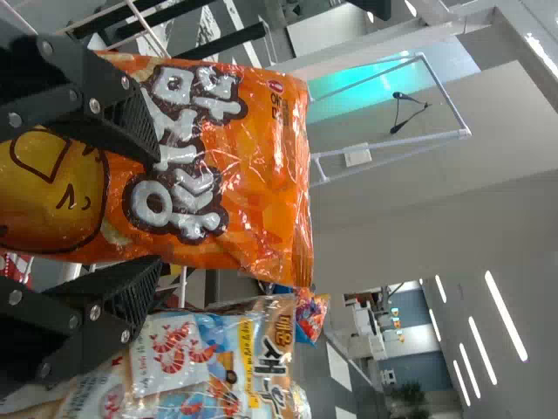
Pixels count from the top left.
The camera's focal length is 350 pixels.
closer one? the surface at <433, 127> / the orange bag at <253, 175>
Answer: the orange bag at <253, 175>
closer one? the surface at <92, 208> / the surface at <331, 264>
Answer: the surface at <92, 208>
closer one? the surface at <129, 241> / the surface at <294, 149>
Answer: the surface at <129, 241>
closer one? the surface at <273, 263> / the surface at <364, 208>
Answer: the surface at <273, 263>
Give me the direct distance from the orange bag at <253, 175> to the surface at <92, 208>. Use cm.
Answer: 9.0cm
